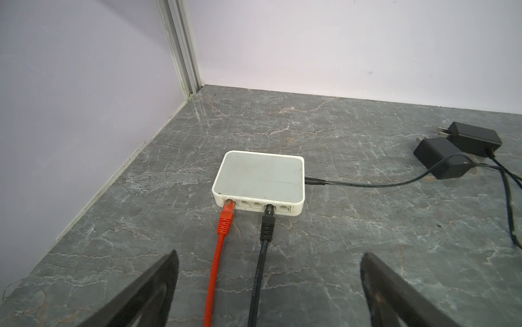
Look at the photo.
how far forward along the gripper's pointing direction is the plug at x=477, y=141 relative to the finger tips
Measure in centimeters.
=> 17.6
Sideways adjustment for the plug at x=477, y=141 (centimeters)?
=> right: 30.2
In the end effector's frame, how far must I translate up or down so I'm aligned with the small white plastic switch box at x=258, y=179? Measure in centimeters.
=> down: 2.7
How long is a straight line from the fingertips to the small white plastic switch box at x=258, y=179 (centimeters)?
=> 12.5
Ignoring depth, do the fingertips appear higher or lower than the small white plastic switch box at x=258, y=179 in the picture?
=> lower
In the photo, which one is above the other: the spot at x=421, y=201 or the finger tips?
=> the spot at x=421, y=201
